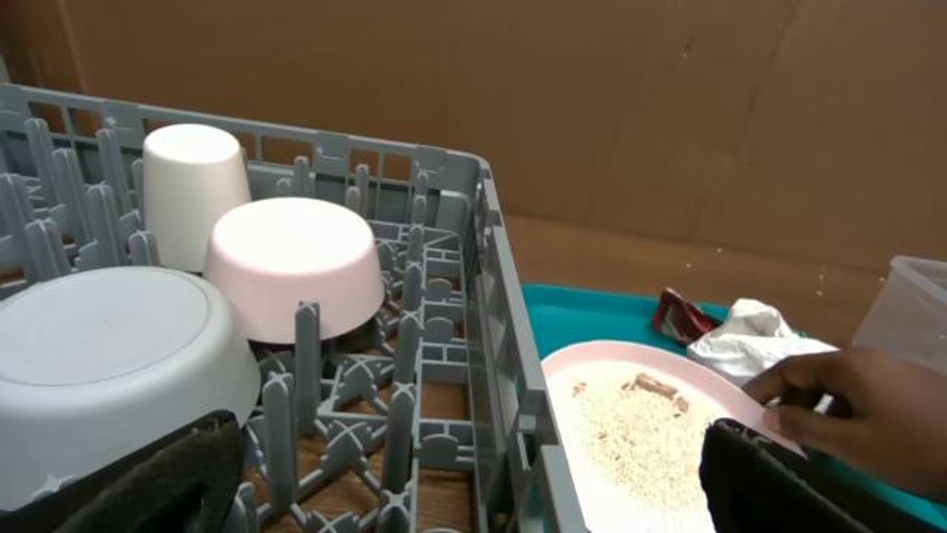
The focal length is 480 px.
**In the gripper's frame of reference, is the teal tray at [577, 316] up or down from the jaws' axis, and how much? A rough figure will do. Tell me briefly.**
Shift 16 cm down.

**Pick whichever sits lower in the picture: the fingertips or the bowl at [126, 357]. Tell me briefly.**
The fingertips are lower in the picture.

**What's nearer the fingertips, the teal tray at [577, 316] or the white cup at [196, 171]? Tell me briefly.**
The closer one is the white cup.

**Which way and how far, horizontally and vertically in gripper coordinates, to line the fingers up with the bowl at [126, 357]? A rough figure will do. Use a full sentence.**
It's 14 cm to the left and 5 cm down in the gripper's frame.

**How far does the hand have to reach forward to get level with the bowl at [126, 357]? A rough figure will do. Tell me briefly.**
9 cm in the pointing direction.

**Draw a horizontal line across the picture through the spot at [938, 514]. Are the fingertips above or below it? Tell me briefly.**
In the picture, the fingertips are above the spot at [938, 514].

